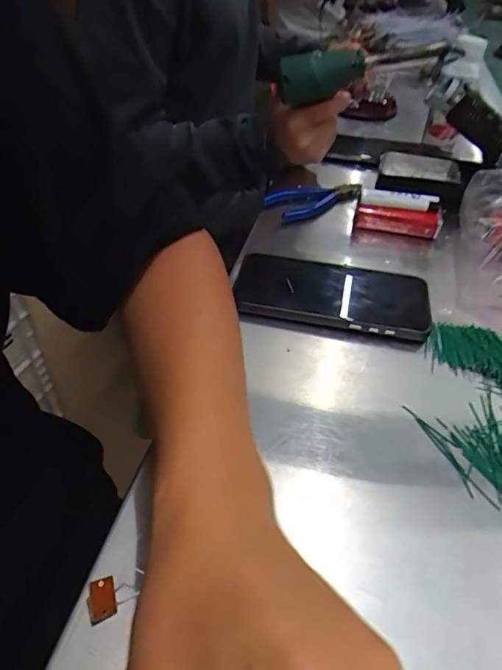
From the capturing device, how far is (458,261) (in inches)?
18.00

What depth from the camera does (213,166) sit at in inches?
25.68

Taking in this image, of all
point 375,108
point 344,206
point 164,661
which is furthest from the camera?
point 375,108

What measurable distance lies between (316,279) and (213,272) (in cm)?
10.8

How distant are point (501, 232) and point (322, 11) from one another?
1.57 meters

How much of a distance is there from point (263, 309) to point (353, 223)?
0.18m

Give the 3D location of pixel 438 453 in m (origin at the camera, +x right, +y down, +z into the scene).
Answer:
(0.120, 0.076, 0.305)

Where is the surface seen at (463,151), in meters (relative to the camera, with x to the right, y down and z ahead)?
(0.296, -0.256, 0.660)

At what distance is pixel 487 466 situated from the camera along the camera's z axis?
0.30m

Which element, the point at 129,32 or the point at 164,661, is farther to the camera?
the point at 129,32

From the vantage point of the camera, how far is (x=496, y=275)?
0.42 m

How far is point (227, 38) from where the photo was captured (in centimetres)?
67.9

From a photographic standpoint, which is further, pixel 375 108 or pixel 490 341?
pixel 375 108

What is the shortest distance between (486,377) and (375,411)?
3.74 inches

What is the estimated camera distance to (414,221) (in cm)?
49.0

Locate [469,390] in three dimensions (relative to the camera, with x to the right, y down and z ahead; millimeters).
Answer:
(160, 41, 348)

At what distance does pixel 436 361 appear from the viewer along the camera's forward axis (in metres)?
0.37

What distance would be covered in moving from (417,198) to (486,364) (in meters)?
0.21

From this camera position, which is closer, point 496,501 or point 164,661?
point 164,661

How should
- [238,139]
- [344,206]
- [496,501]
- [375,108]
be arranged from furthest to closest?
[375,108]
[238,139]
[344,206]
[496,501]

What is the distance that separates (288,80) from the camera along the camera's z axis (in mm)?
499

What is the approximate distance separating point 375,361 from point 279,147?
1.119 feet

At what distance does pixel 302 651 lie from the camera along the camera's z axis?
13.7 cm
